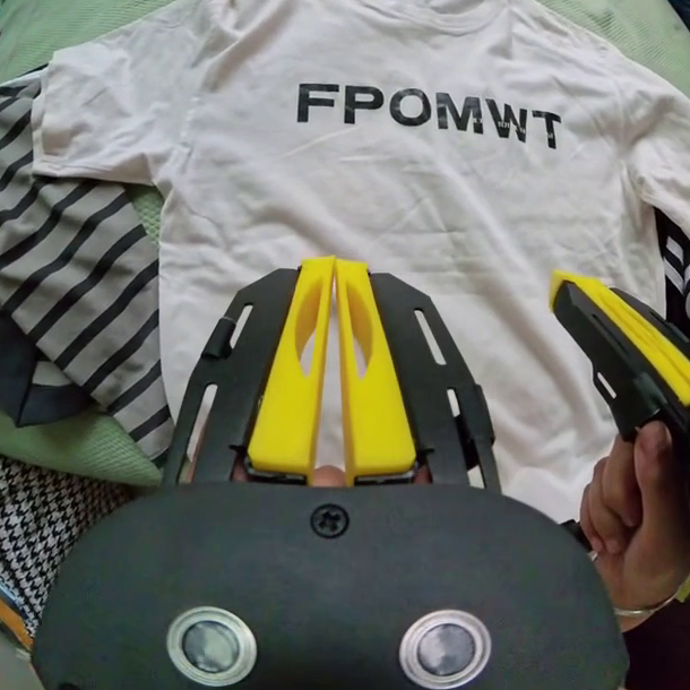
What depth would a depth sensor at the camera report for the spot at pixel 620,258? around 27.9 centimeters
Less than 15 centimeters between the lens and the spot at pixel 447,95? nope
How far would I have to move to get from the spot at pixel 331,200 to the spot at pixel 308,106 in a straight line? around 10.3 centimeters
Tell me how much more distant the spot at pixel 146,468 is than the spot at pixel 304,251. around 4.9 centimeters
